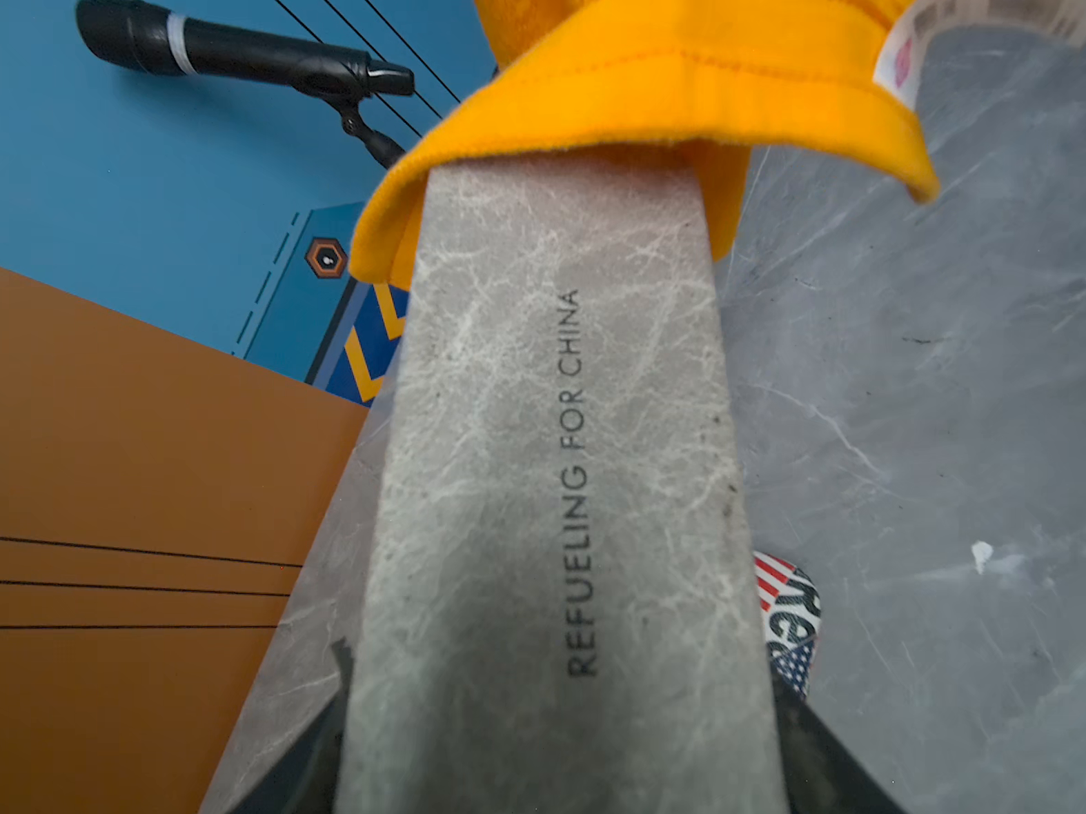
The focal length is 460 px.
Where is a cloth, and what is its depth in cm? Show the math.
Location: (704, 78)
Opposite edges: (415, 147), (895, 99)
Apparent span = sqrt((895 - 415)^2 + (147 - 99)^2) = 482 px
True span ≈ 10.7 cm
Depth = focal length * true span / apparent span = 460 * 10.7 / 482 = 10.2 cm
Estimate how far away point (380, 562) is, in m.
0.08
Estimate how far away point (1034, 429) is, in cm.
22.2
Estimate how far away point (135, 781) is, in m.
0.50
